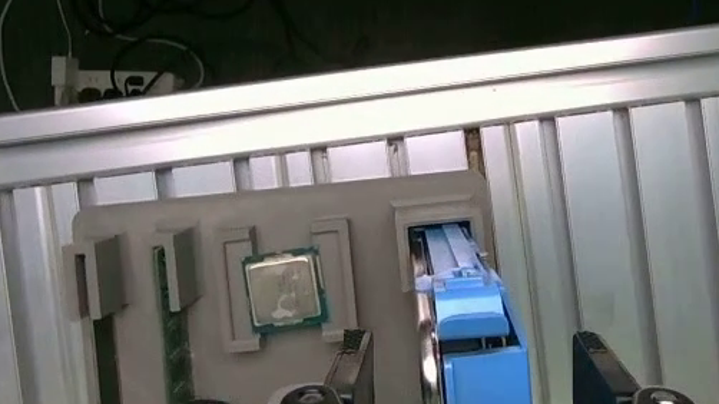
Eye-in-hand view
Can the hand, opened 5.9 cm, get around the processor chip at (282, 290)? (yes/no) yes
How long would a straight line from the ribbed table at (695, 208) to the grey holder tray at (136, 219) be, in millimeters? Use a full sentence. The estimated distance from the grey holder tray at (136, 219) to the ribbed table at (695, 208) is 288 mm.
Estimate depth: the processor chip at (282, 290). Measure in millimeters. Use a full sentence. The estimated depth of the processor chip at (282, 290) from the camera is 271 mm.
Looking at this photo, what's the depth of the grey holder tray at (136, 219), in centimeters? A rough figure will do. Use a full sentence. The grey holder tray at (136, 219) is at a depth of 28 cm.
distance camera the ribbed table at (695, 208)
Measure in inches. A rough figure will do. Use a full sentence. The distance between the lens and the ribbed table at (695, 208) is 12 in.
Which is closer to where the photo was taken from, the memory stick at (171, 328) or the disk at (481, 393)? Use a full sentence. The nearer to the camera, of the memory stick at (171, 328) and the disk at (481, 393), is the disk.
